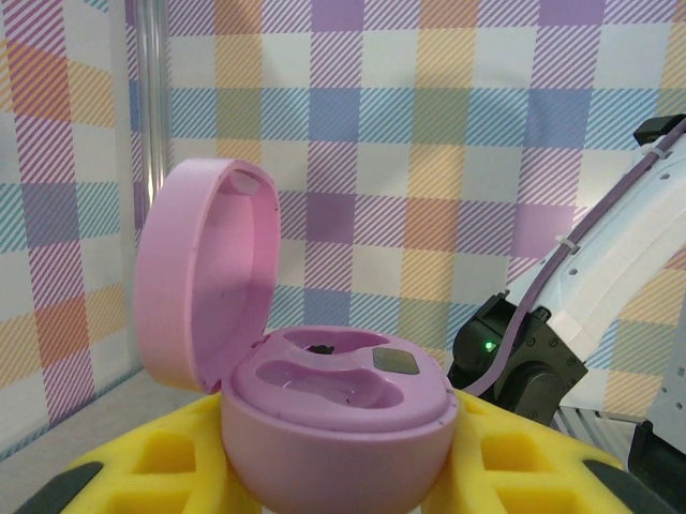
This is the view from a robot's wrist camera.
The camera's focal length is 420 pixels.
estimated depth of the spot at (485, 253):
28 inches.
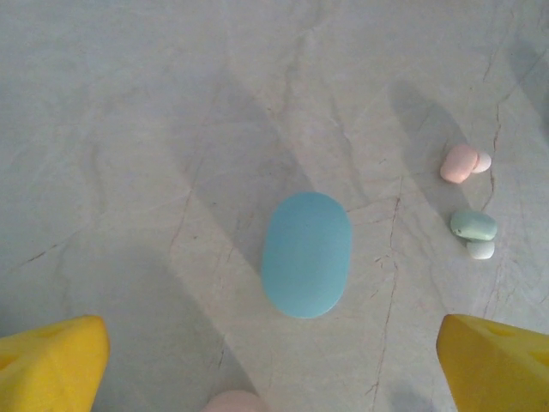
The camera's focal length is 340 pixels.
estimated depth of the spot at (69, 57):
8 inches.
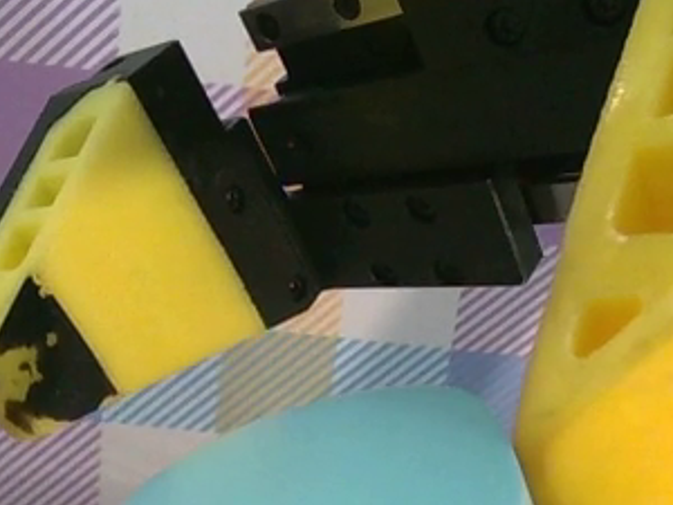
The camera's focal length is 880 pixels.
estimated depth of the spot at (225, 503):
3 inches.
